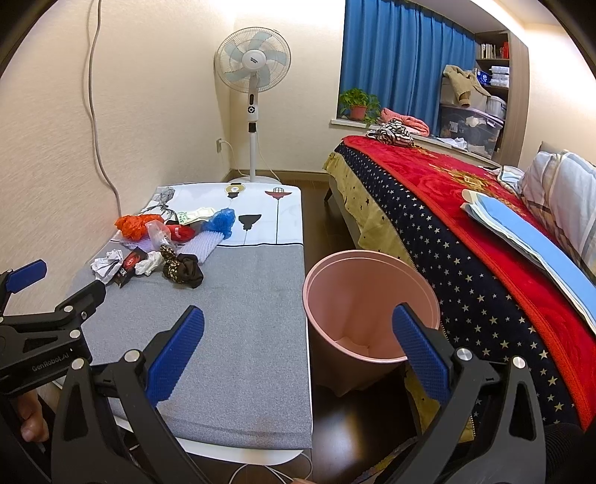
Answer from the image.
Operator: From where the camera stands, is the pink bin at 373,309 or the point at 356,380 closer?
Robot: That's the point at 356,380.
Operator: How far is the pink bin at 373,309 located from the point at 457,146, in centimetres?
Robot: Roughly 204 cm in a straight line.
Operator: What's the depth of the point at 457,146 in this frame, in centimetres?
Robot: Close to 162 cm.
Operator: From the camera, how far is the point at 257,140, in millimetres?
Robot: The depth is 1535 mm.
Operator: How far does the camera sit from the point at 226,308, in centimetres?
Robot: That's 32 cm.
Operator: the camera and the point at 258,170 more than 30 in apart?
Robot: Yes.
